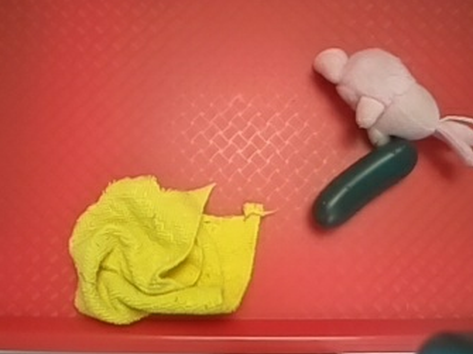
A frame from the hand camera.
Question: Quick check: width of the pickle located at (363,185)?
Answer: The breadth of the pickle located at (363,185) is about 2.4 cm.

Question: Sanity check: how long is the pickle located at (363,185) really?
Answer: Measured along its longest side, the pickle located at (363,185) is about 7.3 cm.

Question: From this vantage point, how far off is the plush located at (388,102)?
Answer: The z-distance from the camera to the plush located at (388,102) is 25.7 cm.

Question: the depth at the pickle located at (363,185)?
Answer: The range from the camera to the pickle located at (363,185) is 26.6 cm.

